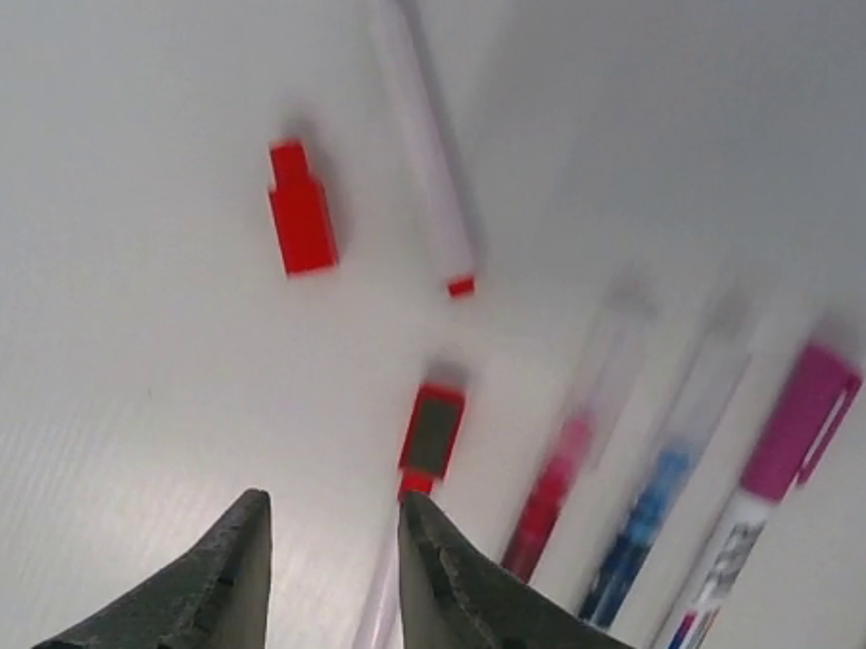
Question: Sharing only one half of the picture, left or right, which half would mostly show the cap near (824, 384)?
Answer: Right.

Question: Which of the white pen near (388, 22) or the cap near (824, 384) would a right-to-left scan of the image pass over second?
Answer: The white pen.

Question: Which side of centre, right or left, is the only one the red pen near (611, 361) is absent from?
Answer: Left.

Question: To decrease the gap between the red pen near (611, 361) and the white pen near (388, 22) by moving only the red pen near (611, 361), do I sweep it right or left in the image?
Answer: Left.

